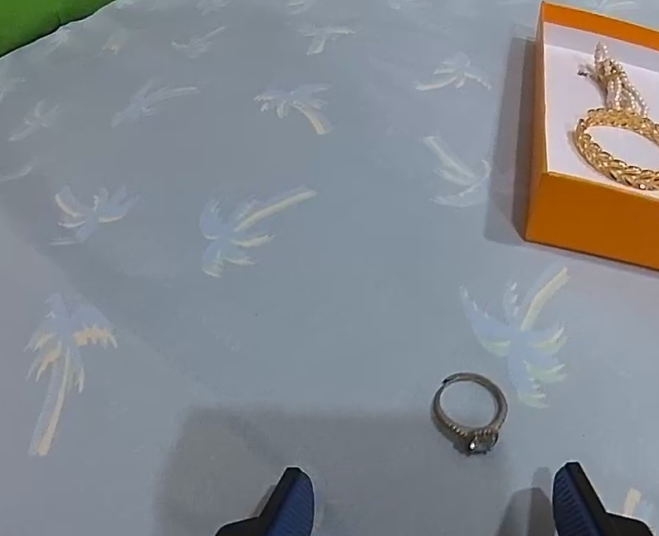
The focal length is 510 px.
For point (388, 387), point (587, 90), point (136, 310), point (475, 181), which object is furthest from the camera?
point (587, 90)

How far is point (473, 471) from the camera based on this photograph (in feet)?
0.40

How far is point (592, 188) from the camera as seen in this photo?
0.489 ft

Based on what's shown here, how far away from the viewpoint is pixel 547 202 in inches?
6.27

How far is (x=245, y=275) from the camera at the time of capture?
0.17m

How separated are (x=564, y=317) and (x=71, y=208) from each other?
20.8 centimetres

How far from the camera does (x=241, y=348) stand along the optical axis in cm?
15.4

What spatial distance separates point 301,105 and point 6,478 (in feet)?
0.68

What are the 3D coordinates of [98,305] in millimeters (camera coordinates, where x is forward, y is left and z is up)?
(172, 84, -11)

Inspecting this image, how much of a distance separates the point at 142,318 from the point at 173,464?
54mm

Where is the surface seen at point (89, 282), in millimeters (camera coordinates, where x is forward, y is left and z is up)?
(180, 92, -2)

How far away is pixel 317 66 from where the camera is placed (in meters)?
0.28

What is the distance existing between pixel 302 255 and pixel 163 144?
0.363 ft

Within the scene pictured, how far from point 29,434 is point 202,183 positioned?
0.396 feet

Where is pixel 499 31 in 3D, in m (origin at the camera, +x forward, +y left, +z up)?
(0.313, -0.108, 0.167)

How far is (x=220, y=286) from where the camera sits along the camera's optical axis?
0.564 feet

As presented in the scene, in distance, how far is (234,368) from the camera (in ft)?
0.49

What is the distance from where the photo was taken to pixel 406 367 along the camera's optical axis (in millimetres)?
145

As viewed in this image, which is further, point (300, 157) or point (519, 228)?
point (300, 157)

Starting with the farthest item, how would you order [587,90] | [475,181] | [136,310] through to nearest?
[587,90], [475,181], [136,310]

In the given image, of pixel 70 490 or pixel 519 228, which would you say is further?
pixel 519 228

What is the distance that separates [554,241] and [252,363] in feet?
0.36
